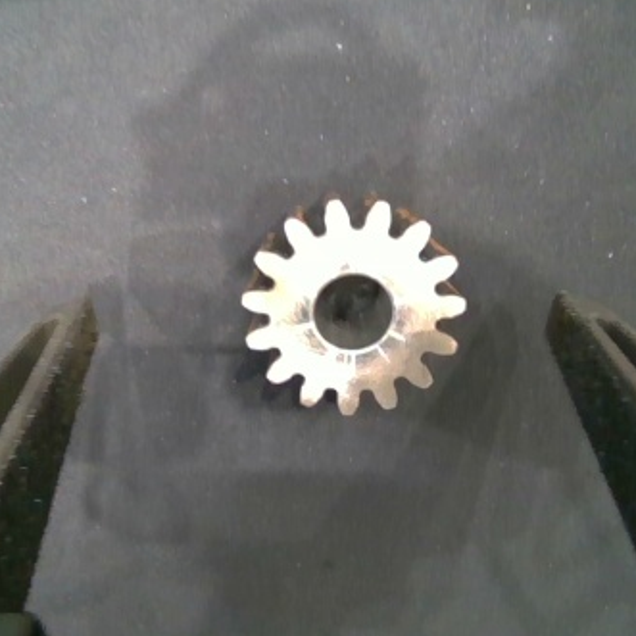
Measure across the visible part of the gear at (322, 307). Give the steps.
Actual size: about 4.2 cm
Opposite edges: (244, 307), (465, 307)
Size in pixels = 465 - 244 = 221 px
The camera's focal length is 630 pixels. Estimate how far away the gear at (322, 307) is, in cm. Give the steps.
Depth = focal length * actual size / size in pixels = 630 * 4.2 / 221 = 12.0 cm
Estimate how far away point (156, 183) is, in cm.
13.7
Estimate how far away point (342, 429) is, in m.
0.152
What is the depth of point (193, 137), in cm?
13.3
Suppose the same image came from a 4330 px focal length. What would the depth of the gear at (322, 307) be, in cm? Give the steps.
Depth = focal length * actual size / size in pixels = 4330 * 4.2 / 221 = 82.3 cm
